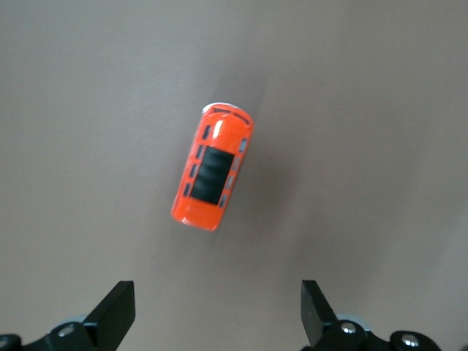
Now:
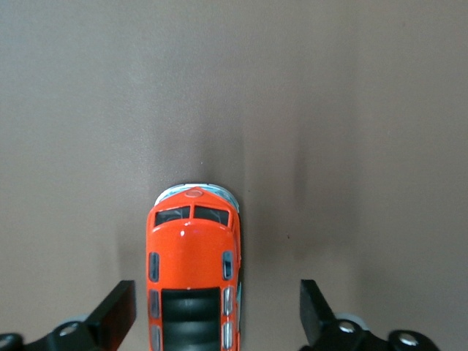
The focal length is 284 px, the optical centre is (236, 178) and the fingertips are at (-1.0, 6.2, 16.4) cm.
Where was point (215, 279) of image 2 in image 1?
[234, 149]
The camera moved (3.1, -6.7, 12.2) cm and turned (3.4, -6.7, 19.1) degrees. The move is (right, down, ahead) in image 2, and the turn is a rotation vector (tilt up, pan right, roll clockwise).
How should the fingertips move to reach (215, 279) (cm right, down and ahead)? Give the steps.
Match in image 1: (234, 149)
Lens distortion: small
Without the rotation = (234, 149) rotated by (-3.4, 6.7, -19.1) degrees = (260, 162)
Parallax in y = 162 − 279 = -117 px
Pixels from centre = 162 − 178 = -16 px
Depth = (focal length × move down − pixels from centre × move ahead) / parallax = (284 × (-6.7) − (-16) × 12.2) / (-117) = (-1902.8 − (-195.2)) / (-117) = -1707.6 / (-117) = 14.6 cm
Right of the camera = (x − centre x) × depth / focal length = (215 − 236) × 14.6 / 284 = -1.1 cm
Down from the camera = (y − centre y) × depth / focal length = (279 − 178) × 14.6 / 284 = 5.2 cm
Offset = (right, down, depth) − fingertips = (-1.1, 5.2, 14.6) − (-1.0, 6.2, 16.4) = (-0.1, -1.0, -1.8) cm
Would the fingertips close on that exact spot? maybe
